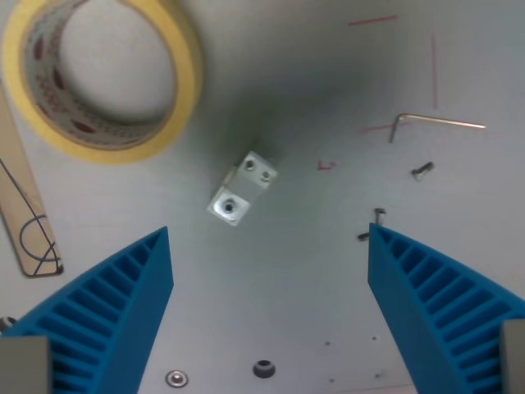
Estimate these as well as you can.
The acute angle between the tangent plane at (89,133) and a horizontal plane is 89°.
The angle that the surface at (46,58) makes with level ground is 88°.
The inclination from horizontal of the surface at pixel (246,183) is 20°.
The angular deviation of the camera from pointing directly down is 22°.
